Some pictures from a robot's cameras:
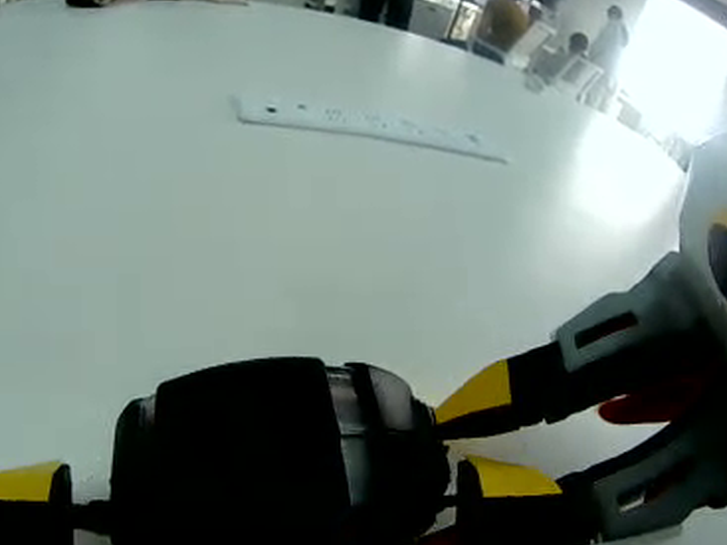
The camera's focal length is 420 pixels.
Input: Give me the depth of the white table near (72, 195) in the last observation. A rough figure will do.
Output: ~20 cm.
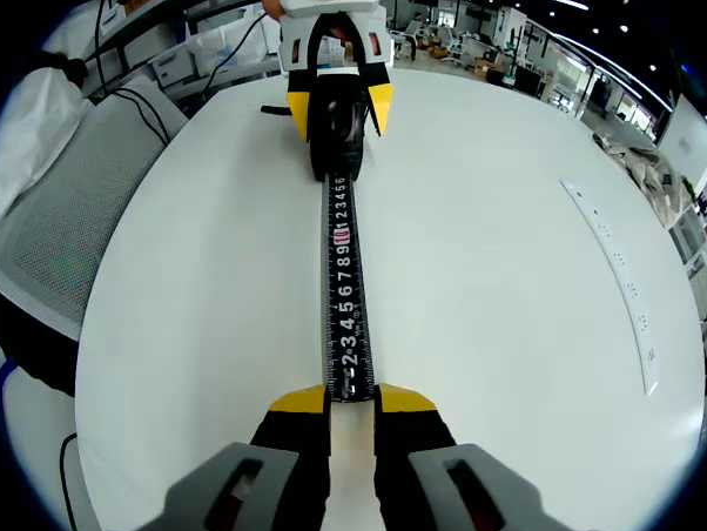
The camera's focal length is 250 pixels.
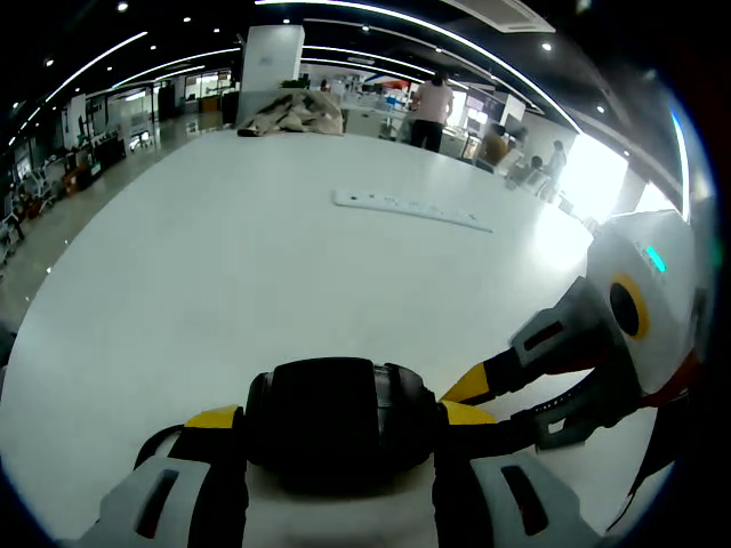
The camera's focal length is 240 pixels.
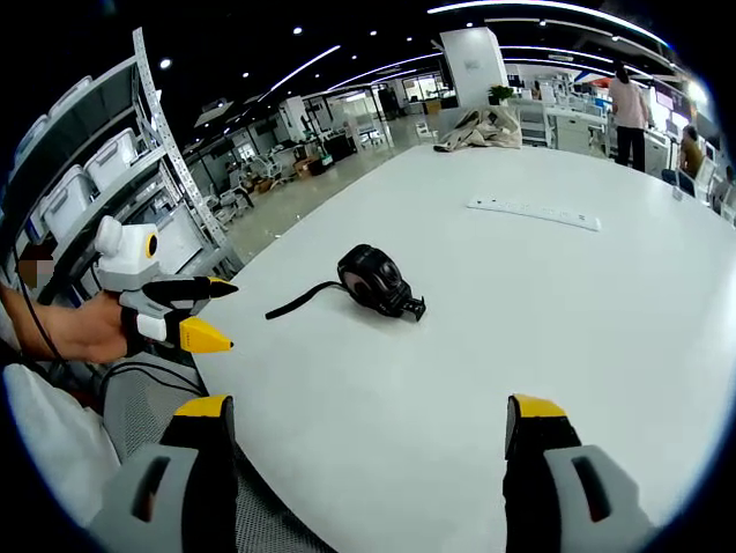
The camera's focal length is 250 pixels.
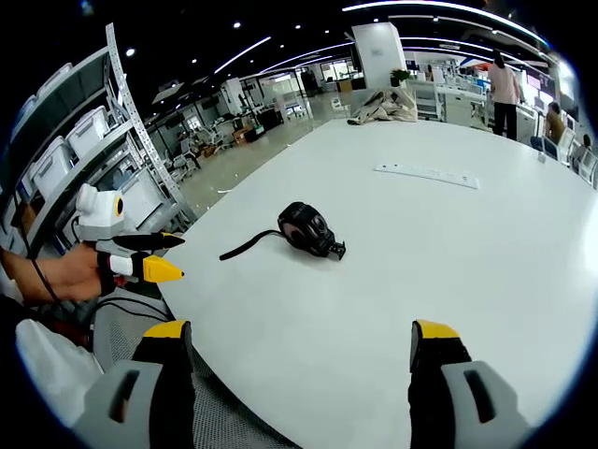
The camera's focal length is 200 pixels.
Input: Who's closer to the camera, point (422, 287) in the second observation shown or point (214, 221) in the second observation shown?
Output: Point (422, 287) in the second observation shown.
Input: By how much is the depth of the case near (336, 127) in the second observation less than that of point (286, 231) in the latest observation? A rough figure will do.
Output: 18 cm.
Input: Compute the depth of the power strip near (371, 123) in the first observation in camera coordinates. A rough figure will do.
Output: ~39 cm.
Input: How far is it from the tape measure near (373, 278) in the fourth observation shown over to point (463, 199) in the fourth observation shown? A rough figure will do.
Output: ~35 cm.
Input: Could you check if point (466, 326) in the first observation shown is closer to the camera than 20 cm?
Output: No.
